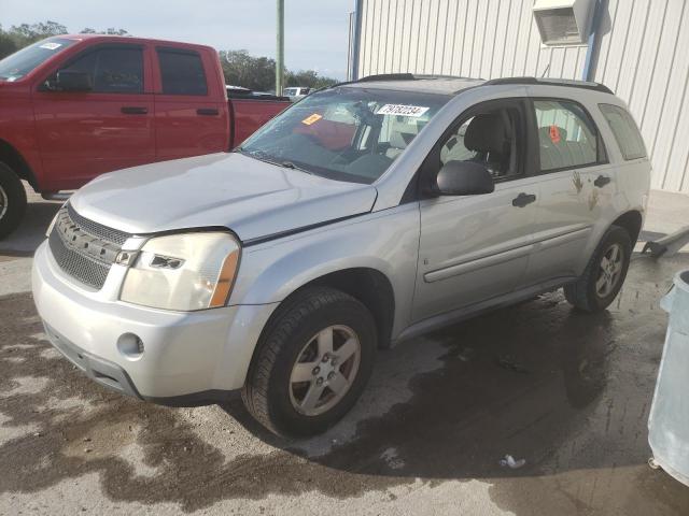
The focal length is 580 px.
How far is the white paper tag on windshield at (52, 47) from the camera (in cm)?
623.8
